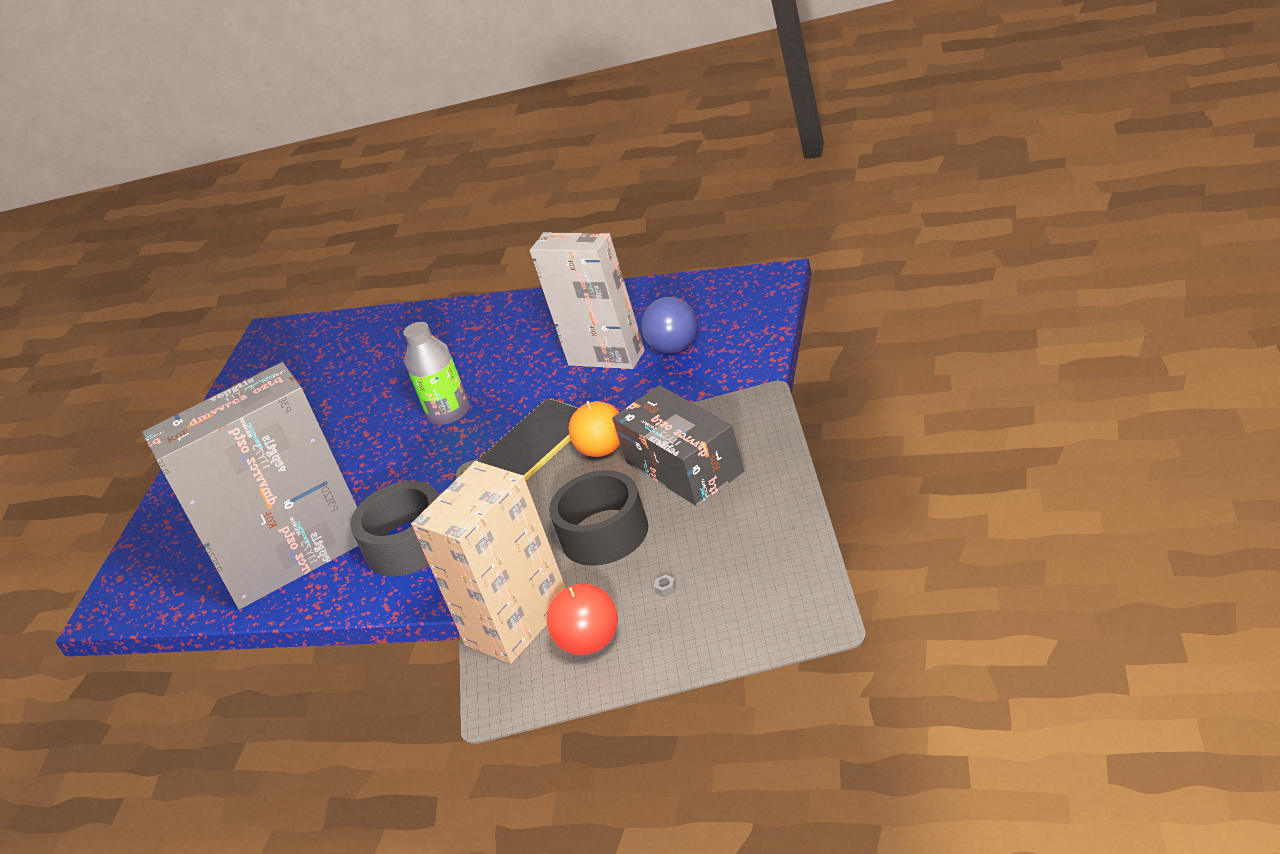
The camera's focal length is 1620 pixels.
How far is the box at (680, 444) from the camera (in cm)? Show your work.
True span ≈ 14.2 cm
Edge pixels: (624, 409), (734, 478)
Apparent span = sqrt((734 - 624)^2 + (478 - 409)^2) = 130 px
Distance = focal length * true span / apparent span = 1620 * 14.2 / 130 = 177.0 cm
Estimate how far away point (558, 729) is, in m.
2.344
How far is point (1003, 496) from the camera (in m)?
2.498
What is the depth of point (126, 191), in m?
4.206
